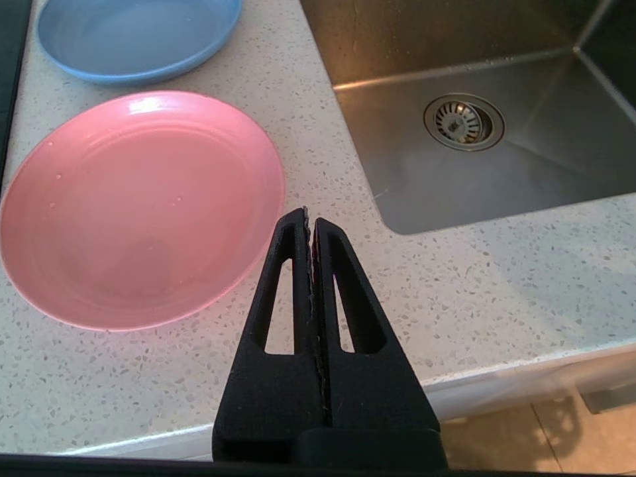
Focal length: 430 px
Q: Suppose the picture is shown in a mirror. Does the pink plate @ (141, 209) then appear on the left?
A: No
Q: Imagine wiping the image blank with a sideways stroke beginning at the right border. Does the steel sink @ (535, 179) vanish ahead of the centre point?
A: Yes
